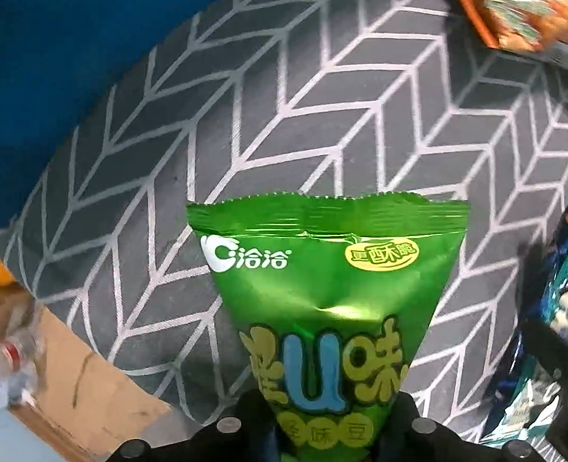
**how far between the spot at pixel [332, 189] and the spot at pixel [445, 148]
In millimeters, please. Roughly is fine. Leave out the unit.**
53

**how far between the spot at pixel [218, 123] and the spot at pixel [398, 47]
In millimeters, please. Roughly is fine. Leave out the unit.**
82

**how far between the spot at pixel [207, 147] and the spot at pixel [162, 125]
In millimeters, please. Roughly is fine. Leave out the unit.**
21

